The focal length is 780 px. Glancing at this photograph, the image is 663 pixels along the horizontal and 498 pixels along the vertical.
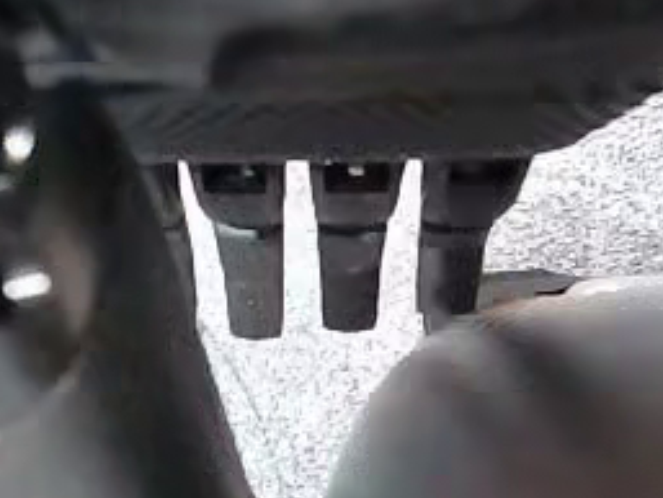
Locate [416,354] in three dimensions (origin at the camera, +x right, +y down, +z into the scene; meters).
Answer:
(0.011, 0.014, 0.100)

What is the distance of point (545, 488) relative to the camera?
73 mm

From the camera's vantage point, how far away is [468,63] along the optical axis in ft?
0.210

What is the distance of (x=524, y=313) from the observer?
98mm

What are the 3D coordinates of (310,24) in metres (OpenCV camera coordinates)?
(-0.002, -0.016, 0.059)

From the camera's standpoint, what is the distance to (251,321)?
6.64 inches

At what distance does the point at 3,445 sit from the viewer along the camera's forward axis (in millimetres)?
51

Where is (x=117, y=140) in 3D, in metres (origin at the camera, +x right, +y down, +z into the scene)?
(-0.017, -0.008, 0.063)

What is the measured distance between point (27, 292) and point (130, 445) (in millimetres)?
15

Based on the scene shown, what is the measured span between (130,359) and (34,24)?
24 mm

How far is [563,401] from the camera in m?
0.081

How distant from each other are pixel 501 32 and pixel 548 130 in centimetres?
2.1

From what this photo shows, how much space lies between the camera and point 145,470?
5.9cm

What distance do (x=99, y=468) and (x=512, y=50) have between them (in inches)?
1.74

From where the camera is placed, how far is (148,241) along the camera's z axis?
0.205ft

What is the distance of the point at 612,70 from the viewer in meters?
0.066
